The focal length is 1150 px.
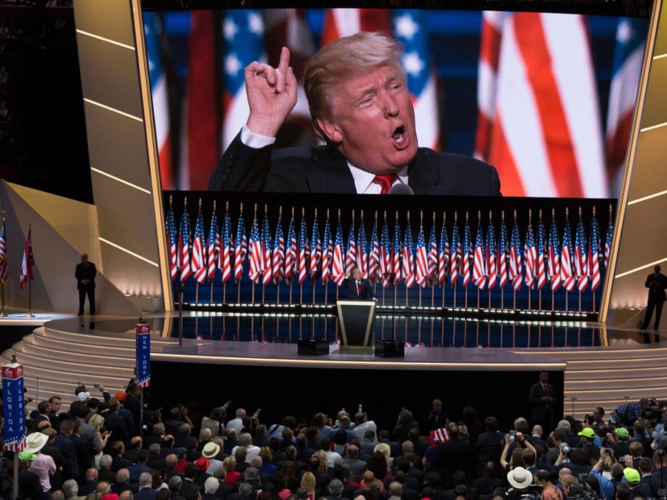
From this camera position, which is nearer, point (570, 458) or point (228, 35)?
point (570, 458)

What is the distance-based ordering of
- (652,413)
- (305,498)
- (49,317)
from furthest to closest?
(49,317) > (652,413) > (305,498)

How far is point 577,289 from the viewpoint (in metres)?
29.2

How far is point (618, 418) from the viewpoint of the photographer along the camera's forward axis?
1597cm

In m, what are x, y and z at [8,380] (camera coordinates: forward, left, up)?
(11.99, 3.36, -1.35)

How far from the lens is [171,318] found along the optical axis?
26.5 m

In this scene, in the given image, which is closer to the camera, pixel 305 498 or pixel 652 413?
pixel 305 498

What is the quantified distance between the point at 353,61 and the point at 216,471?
18.1 metres

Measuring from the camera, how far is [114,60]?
27844 mm

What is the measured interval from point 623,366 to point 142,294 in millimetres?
12793

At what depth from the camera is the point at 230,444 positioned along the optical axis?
1312 cm

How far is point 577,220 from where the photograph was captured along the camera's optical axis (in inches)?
1163

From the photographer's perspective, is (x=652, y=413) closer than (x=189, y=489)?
No

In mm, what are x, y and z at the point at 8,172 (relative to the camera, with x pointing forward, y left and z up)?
(33671, 9445, 2240)

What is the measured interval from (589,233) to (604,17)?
5.75 meters

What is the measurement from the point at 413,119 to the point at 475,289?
4996 millimetres

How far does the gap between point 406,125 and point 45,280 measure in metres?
9.39

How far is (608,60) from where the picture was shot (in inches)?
1084

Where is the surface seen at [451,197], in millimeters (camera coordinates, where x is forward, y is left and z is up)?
(28716, -2956, 1327)

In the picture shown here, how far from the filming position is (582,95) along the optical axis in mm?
27800

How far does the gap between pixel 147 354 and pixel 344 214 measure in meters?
14.0

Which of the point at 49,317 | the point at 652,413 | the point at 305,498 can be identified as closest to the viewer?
the point at 305,498

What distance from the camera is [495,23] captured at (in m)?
27.8
